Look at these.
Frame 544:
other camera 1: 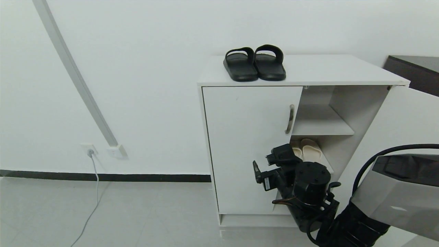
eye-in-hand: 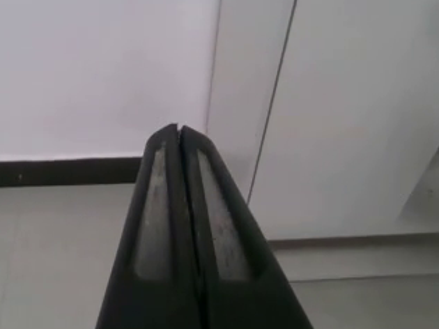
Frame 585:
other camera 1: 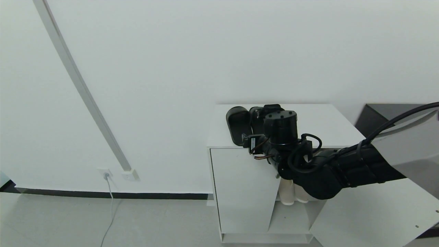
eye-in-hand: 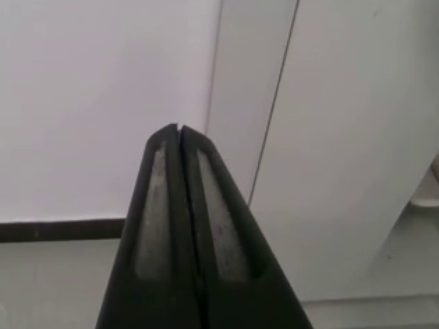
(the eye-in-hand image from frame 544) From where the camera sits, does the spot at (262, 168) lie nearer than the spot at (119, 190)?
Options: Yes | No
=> Yes
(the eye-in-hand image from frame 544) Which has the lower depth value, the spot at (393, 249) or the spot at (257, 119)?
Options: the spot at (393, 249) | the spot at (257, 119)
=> the spot at (257, 119)
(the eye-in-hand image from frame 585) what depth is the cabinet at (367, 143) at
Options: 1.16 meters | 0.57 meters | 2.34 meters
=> 0.57 meters
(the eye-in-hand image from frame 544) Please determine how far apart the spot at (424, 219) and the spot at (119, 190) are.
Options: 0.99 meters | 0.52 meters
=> 0.52 meters
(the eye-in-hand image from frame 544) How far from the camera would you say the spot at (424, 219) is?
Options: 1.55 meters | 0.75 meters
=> 0.75 meters
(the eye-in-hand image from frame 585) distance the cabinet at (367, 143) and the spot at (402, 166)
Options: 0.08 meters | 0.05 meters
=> 0.08 meters
